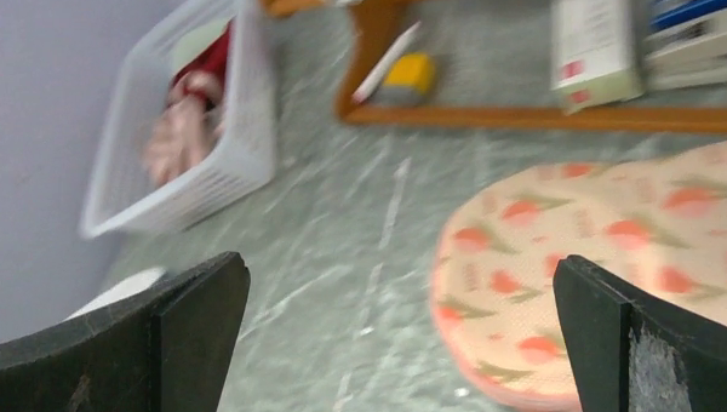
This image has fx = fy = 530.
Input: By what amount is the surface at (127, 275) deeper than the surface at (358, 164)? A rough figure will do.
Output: 21 centimeters
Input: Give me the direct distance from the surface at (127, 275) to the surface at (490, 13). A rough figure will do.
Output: 61 centimeters
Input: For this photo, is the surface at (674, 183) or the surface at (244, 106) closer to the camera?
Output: the surface at (674, 183)
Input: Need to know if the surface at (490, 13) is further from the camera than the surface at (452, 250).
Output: yes
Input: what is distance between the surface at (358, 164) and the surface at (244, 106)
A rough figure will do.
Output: 15 centimeters
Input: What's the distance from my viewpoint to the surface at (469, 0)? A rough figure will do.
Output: 57 centimeters
